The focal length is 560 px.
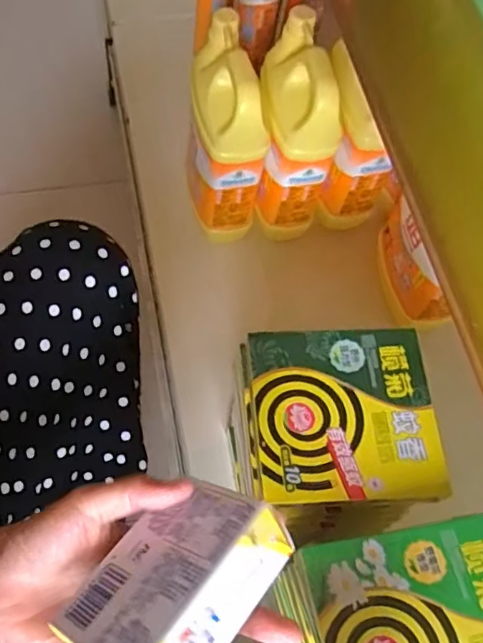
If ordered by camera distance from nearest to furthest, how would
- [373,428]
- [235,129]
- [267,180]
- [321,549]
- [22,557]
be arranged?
[22,557]
[321,549]
[373,428]
[235,129]
[267,180]

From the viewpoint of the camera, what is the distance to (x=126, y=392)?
44.2 cm

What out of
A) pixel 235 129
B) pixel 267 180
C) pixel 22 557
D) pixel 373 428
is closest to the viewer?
pixel 22 557

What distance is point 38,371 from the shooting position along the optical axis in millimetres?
391

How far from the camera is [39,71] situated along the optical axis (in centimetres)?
129.8

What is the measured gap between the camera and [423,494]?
41.4 cm

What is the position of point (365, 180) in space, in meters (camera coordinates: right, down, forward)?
(0.143, -0.161, 0.734)

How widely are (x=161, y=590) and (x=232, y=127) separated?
505 mm

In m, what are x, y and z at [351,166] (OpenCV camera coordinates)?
(0.123, -0.173, 0.713)

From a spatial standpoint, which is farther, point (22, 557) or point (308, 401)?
point (308, 401)

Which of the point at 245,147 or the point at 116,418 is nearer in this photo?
the point at 116,418

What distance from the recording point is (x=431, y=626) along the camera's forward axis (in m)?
0.342

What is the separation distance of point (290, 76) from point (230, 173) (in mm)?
112

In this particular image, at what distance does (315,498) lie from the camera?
40.0 cm

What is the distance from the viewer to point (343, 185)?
732 millimetres

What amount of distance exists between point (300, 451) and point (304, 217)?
0.408 m

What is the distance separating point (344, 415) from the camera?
43.6cm

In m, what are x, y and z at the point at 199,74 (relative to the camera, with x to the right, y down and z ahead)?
(-0.050, -0.263, 0.665)

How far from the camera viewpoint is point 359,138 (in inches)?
27.17

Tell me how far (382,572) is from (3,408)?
0.922ft

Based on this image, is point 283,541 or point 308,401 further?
point 308,401

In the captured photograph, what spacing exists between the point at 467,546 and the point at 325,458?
10.7 centimetres

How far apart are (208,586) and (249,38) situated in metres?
0.789
